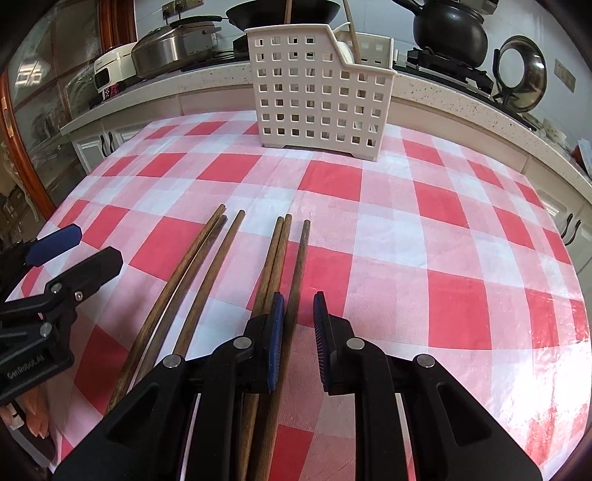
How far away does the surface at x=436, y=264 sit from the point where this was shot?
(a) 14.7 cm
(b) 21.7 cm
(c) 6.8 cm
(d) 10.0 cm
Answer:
a
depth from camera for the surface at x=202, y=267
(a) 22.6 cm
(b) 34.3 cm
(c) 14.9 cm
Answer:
c
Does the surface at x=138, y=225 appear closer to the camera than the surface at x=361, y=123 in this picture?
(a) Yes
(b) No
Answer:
a
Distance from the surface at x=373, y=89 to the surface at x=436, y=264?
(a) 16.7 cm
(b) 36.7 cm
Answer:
a
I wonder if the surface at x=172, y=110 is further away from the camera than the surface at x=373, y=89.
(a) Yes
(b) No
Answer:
a
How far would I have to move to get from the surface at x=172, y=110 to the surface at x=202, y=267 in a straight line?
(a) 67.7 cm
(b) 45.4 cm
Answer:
b
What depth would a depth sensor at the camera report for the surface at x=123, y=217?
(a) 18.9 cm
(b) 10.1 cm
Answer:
a
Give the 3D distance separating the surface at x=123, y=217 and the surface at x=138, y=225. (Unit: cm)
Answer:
3.5 cm
